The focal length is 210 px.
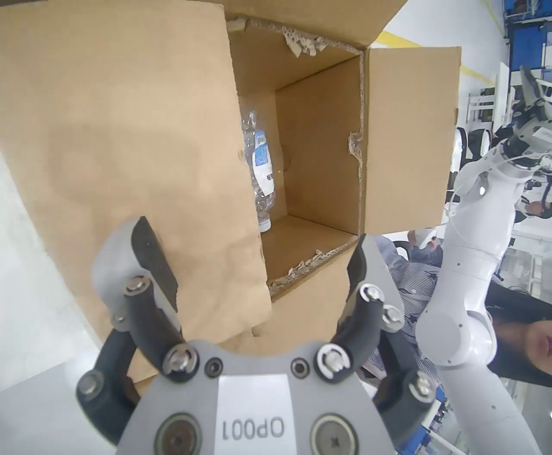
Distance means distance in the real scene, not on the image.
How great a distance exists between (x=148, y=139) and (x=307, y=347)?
0.122 meters

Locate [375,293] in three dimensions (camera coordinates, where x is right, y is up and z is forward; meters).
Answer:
(0.048, -0.029, 0.086)

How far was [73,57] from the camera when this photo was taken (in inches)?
3.31

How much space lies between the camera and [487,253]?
34.8cm

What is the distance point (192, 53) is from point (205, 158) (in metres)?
0.058

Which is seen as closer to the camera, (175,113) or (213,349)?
(213,349)

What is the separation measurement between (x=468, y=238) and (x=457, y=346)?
198 mm

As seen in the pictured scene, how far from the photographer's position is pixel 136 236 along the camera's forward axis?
0.315 ft

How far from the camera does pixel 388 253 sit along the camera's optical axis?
2.539ft

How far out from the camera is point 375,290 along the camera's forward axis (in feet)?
0.286

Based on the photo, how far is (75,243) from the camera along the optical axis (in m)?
0.100

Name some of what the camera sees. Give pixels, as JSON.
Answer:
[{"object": "bottle", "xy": [261, 172]}]

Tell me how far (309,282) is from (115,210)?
0.196 m

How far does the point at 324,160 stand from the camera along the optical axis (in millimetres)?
279

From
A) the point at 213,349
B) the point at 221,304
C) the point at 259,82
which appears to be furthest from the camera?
the point at 259,82

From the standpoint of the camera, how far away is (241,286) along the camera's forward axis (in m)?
0.162

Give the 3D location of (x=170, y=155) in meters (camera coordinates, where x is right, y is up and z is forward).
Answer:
(-0.052, 0.039, 0.116)

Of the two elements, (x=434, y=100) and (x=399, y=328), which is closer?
(x=399, y=328)
